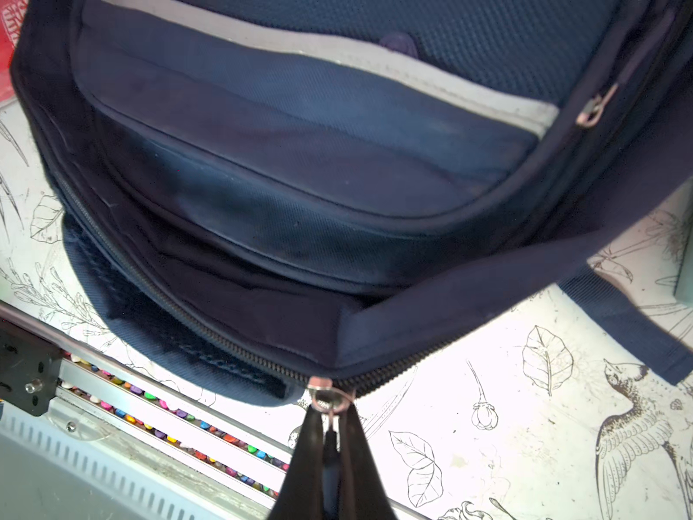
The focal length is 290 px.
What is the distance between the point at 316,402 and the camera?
86 mm

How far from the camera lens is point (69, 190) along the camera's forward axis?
0.119 metres

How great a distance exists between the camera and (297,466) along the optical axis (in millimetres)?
69

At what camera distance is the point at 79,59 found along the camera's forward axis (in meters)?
0.138

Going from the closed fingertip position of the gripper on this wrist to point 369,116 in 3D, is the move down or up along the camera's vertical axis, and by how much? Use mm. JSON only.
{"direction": "up", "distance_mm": 95}

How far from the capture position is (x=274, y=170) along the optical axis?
0.107 meters

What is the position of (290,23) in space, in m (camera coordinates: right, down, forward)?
(-0.022, -0.085, 0.110)

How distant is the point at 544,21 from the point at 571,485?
28.7cm

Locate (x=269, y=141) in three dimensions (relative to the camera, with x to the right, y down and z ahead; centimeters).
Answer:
(-3.0, -4.2, 11.0)

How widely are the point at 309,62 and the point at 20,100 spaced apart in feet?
0.495

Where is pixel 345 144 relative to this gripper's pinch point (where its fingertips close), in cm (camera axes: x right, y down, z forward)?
(0.6, -8.8, 1.0)

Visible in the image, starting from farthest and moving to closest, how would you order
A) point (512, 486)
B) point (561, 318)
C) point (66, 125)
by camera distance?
point (512, 486)
point (561, 318)
point (66, 125)

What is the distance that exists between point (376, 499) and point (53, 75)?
228 mm

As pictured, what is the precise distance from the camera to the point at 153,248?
124 mm

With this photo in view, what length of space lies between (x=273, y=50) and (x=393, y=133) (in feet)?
0.188

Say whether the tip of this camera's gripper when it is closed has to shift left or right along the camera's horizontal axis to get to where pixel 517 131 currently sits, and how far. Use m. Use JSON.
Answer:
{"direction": "right", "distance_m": 0.058}

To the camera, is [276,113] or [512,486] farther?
[512,486]

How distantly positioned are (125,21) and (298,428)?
277mm

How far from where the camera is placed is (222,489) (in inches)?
10.62

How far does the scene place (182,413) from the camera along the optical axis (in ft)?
0.864

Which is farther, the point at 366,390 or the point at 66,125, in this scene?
the point at 66,125

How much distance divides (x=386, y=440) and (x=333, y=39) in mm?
256

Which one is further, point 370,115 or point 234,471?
point 234,471

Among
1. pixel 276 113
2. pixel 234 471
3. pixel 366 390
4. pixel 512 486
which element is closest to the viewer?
pixel 366 390

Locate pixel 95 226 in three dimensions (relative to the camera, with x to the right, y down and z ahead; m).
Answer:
(-0.105, -0.013, 0.116)

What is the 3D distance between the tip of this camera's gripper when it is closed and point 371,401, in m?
0.158

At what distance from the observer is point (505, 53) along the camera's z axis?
0.304ft
